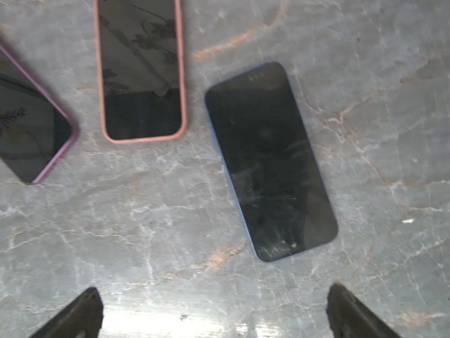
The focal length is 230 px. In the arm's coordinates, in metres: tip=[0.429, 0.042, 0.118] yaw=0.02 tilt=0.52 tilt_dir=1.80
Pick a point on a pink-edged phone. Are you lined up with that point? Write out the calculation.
Pink-edged phone: at (139, 23)
Going straight down, the gripper lands at: (225, 238)
Error right in the image ≈ -0.073 m
Error up in the image ≈ 0.174 m
Image right, in the arm's axes = (cos(yaw), sin(yaw)) = (cos(0.02), sin(0.02)) = (1.000, 0.020)
Image up, in the arm's axes = (-sin(yaw), cos(yaw)) = (-0.020, 1.000)
Move = error right × image right + error up × image up = -0.073 × (1.000, 0.020) + 0.174 × (-0.020, 1.000) = (-0.076, 0.173) m
Target = tip + move = (0.429, 0.042) + (-0.076, 0.173) = (0.353, 0.215) m
Length of the move = √((-0.076)² + 0.173²) = 0.189 m
Lined up (within 0.02 m)? 0.189 ≥ 0.02, so no
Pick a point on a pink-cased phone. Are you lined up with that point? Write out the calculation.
Pink-cased phone: at (179, 12)
Going straight down, the gripper lands at: (225, 238)
Error right in the image ≈ -0.037 m
Error up in the image ≈ 0.181 m
Image right, in the arm's axes = (cos(yaw), sin(yaw)) = (cos(0.02), sin(0.02)) = (1.000, 0.020)
Image up, in the arm's axes = (-sin(yaw), cos(yaw)) = (-0.020, 1.000)
Move = error right × image right + error up × image up = -0.037 × (1.000, 0.020) + 0.181 × (-0.020, 1.000) = (-0.041, 0.180) m
Target = tip + move = (0.429, 0.042) + (-0.041, 0.180) = (0.388, 0.222) m
Length of the move = √((-0.041)² + 0.180²) = 0.185 m
Lined up (within 0.02 m)? 0.185 ≥ 0.02, so no
